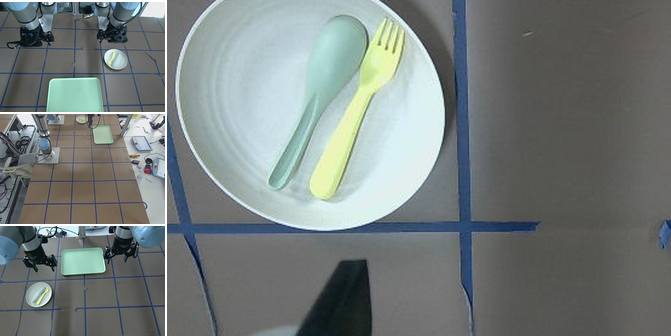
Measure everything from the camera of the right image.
estimated width of the plate at [234, 97]:
197 millimeters
straight-line distance the fork at [357, 112] to the spoon at [317, 92]:
33 millimeters
